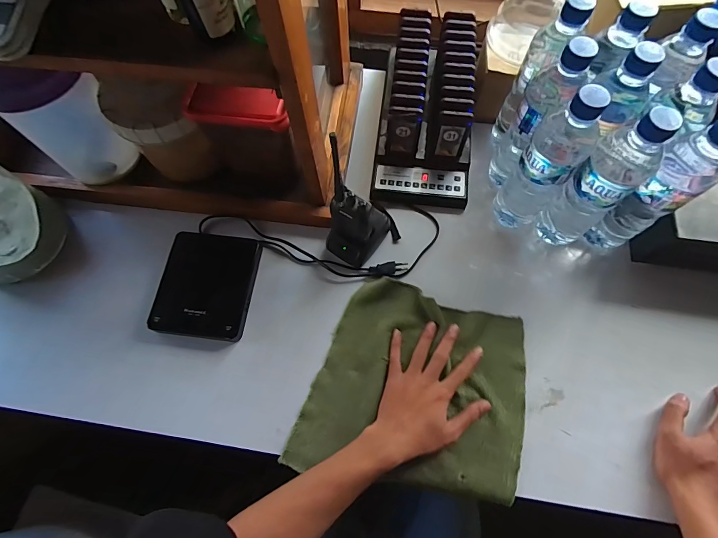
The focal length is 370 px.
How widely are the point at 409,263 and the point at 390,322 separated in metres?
0.093

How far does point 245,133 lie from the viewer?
475 mm

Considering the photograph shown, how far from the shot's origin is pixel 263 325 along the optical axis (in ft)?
1.666

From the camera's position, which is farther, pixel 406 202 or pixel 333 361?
pixel 406 202

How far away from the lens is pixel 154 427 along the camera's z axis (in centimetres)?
46.6

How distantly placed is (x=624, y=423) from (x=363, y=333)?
343mm

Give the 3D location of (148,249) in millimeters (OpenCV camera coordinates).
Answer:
(-298, -28, 524)

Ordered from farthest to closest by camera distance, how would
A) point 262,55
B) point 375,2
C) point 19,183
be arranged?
point 375,2 > point 19,183 > point 262,55

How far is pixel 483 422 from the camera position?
459 millimetres

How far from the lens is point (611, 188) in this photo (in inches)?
15.98

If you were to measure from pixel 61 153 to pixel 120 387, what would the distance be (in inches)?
13.31

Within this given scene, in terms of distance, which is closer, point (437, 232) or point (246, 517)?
point (246, 517)

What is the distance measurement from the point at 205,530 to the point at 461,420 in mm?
288

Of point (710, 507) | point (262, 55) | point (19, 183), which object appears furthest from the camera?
point (19, 183)

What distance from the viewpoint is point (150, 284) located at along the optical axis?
0.510m

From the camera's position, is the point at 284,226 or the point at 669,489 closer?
the point at 669,489

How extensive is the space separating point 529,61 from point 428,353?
0.396 metres

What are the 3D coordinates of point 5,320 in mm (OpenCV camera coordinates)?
(-488, 71, 510)

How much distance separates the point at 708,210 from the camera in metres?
0.456

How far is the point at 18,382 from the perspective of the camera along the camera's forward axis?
0.489 m

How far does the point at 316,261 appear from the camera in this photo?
537 mm

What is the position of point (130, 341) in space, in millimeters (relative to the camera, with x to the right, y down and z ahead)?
(-306, 98, 495)

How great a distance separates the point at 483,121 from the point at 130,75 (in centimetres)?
49.2
